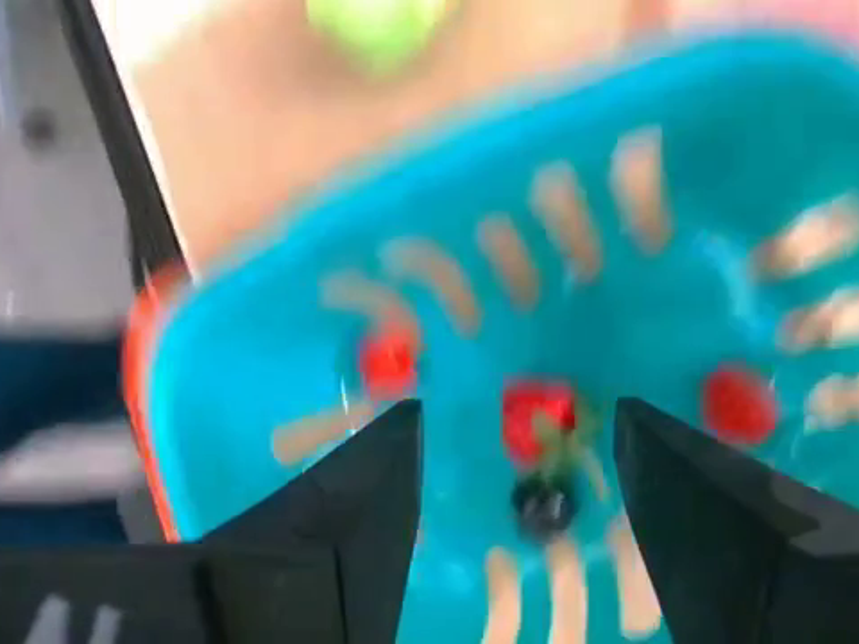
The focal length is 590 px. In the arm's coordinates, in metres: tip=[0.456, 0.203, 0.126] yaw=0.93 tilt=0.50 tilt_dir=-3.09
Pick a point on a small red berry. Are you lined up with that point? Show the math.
Small red berry: pixel (739, 405)
Going straight down, the gripper lands at: (602, 378)
Error right in the picture ≈ 0.048 m
Error up in the picture ≈ -0.008 m
Picture right, in the arm's axes = (cos(yaw), sin(yaw)) = (cos(0.93), sin(0.93)) = (0.598, 0.802)
Picture up, in the arm's axes = (-sin(yaw), cos(yaw)) = (-0.802, 0.598)
Move = error right × picture right + error up × picture up = 0.048 × (0.598, 0.802) + (-0.008) × (-0.802, 0.598) = (0.035, 0.034) m
Target = tip + move = (0.456, 0.203) + (0.035, 0.034) = (0.491, 0.237) m
Distance to move = √(0.035² + 0.034²) = 0.049 m
Lined up (within 0.02 m)? 0.049 ≥ 0.02, so no
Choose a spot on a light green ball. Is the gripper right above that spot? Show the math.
Light green ball: pixel (382, 29)
Going straight down, the gripper lands at: (602, 378)
Error right in the picture ≈ -0.074 m
Error up in the picture ≈ 0.129 m
Picture right, in the arm's axes = (cos(yaw), sin(yaw)) = (cos(0.93), sin(0.93)) = (0.598, 0.802)
Picture up, in the arm's axes = (-sin(yaw), cos(yaw)) = (-0.802, 0.598)
Move = error right × picture right + error up × picture up = -0.074 × (0.598, 0.802) + 0.129 × (-0.802, 0.598) = (-0.148, 0.018) m
Target = tip + move = (0.456, 0.203) + (-0.148, 0.018) = (0.308, 0.221) m
Distance to move = √((-0.148)² + 0.018²) = 0.149 m
Lined up (within 0.02 m)? 0.149 ≥ 0.02, so no
